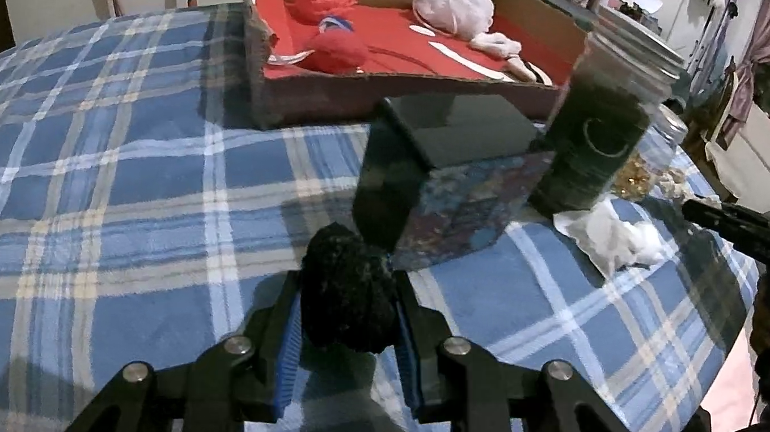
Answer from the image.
the black pompom @ (348, 293) width, estimated: 3 centimetres
